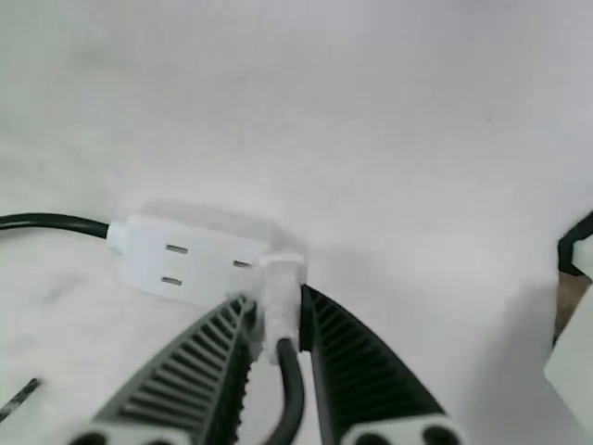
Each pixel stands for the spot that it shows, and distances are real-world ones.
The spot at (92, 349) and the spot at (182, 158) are 94 mm apart.
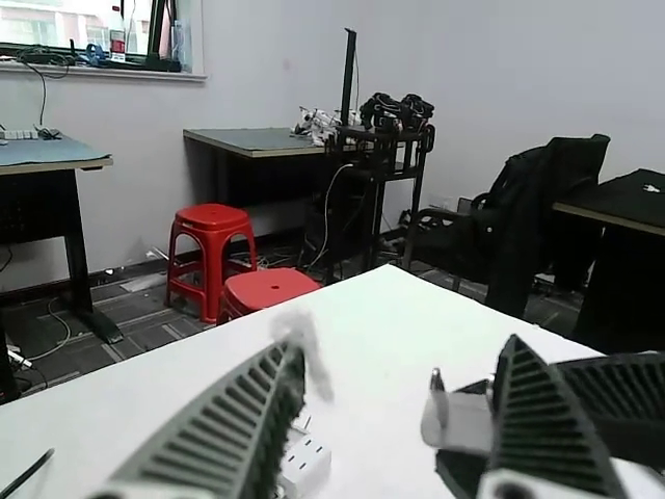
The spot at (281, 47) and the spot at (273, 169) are 484 mm apart.
